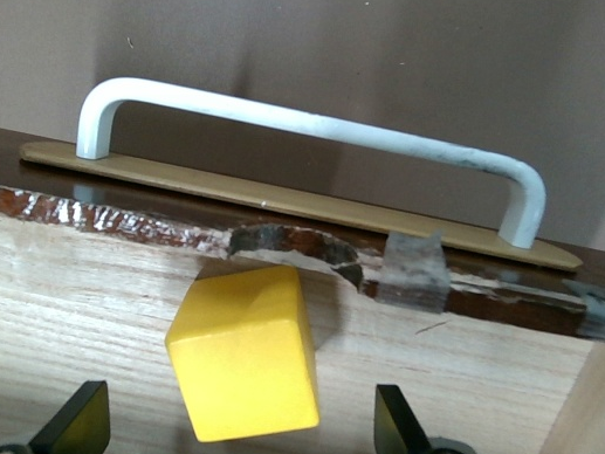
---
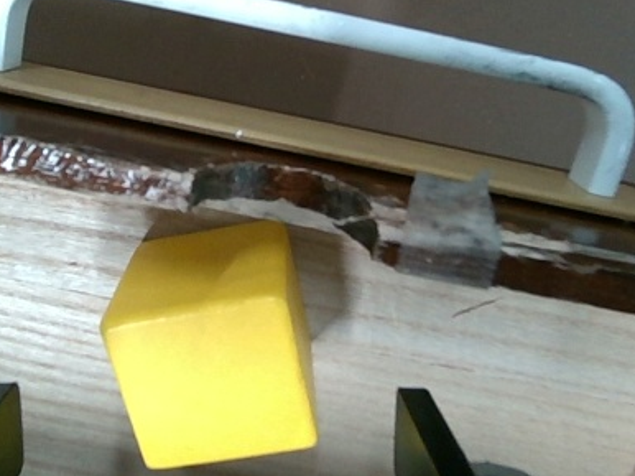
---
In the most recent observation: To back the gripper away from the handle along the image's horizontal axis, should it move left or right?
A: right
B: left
B
